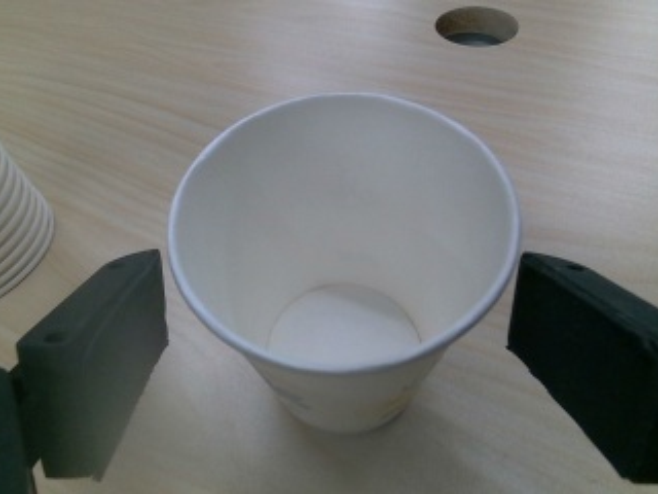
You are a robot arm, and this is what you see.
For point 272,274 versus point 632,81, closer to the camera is point 272,274.
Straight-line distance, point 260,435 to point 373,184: 0.087 metres.
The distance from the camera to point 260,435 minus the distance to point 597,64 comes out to -0.112 metres.
